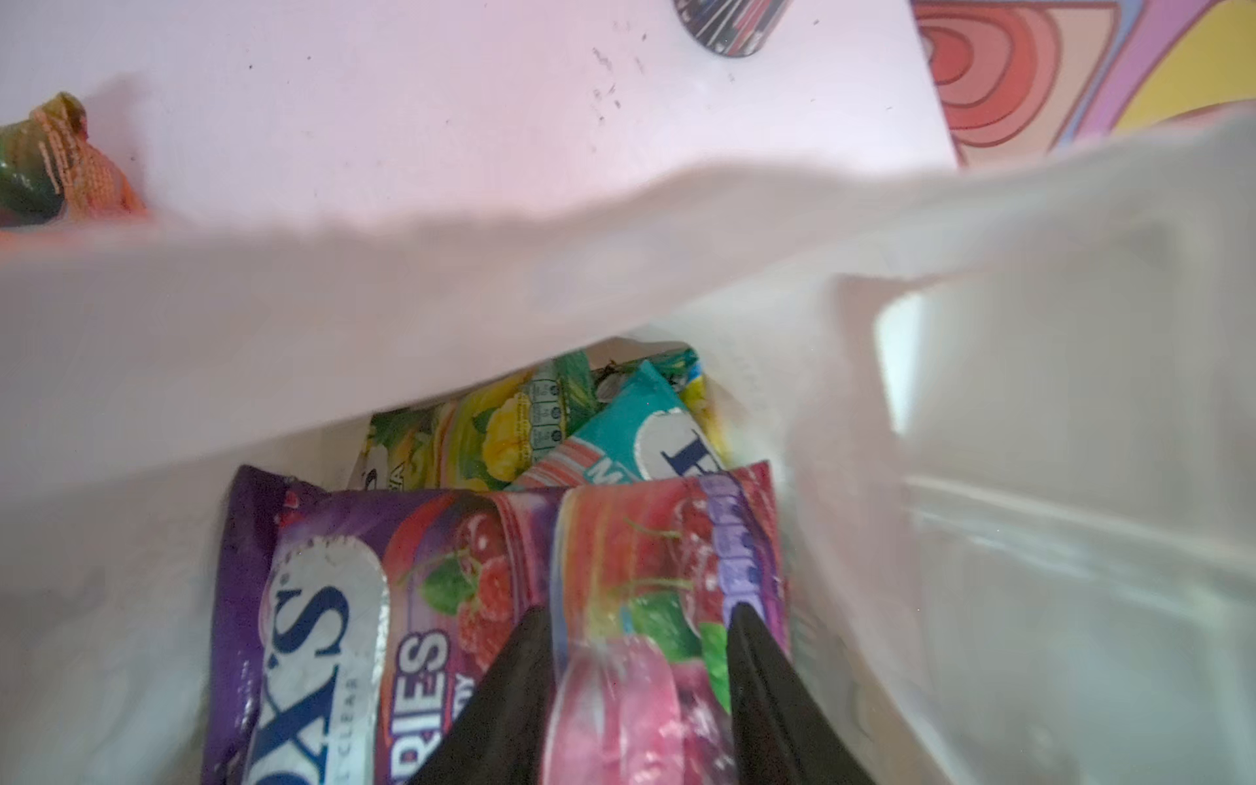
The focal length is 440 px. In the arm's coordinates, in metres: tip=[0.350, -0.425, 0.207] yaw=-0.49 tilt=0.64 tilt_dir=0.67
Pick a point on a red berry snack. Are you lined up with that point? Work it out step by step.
Red berry snack: at (653, 543)
Spot straight below the gripper: (608, 609)
Error right in the image ≈ 0.014 m
Error up in the image ≈ 0.013 m
Image right, in the arm's axes = (cos(yaw), sin(yaw)) = (cos(-0.49), sin(-0.49)) = (0.882, -0.471)
Image up, in the arm's axes = (-sin(yaw), cos(yaw)) = (0.471, 0.882)
Move = error right × image right + error up × image up = 0.014 × (0.882, -0.471) + 0.013 × (0.471, 0.882) = (0.018, 0.005) m
Goal = tip + move = (0.350, -0.425) + (0.018, 0.005) = (0.368, -0.420) m
Distance to move = √(0.018² + 0.005²) = 0.019 m
Lined up (within 0.02 m)? 0.019 < 0.02, so yes
